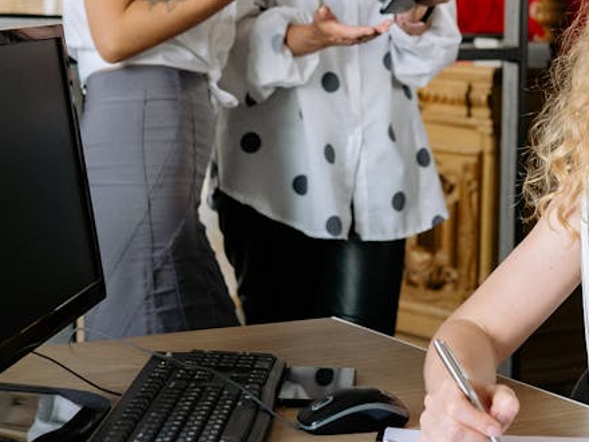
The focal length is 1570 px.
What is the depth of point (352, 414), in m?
1.433
